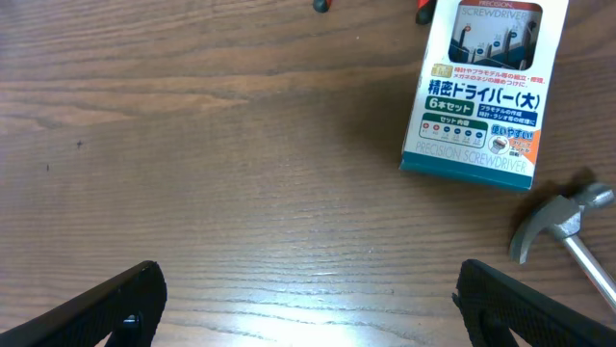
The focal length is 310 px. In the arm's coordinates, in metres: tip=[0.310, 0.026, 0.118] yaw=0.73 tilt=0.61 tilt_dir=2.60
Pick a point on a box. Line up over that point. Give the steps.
Box: at (474, 133)
Where the gripper would land: (341, 248)
Error right in the picture ≈ 0.084 m
Error up in the picture ≈ 0.073 m
Picture right, in the arm's axes = (cos(yaw), sin(yaw)) = (cos(0.73), sin(0.73)) = (0.745, 0.667)
Picture up, in the arm's axes = (-sin(yaw), cos(yaw)) = (-0.667, 0.745)
Move = error right × picture right + error up × picture up = 0.084 × (0.745, 0.667) + 0.073 × (-0.667, 0.745) = (0.014, 0.110) m
New position = tip + move = (0.310, 0.026) + (0.014, 0.110) = (0.324, 0.136) m
Length of the move = √(0.014² + 0.110²) = 0.111 m
Lined up already (within 0.02 m)? 0.111 ≥ 0.02, so no
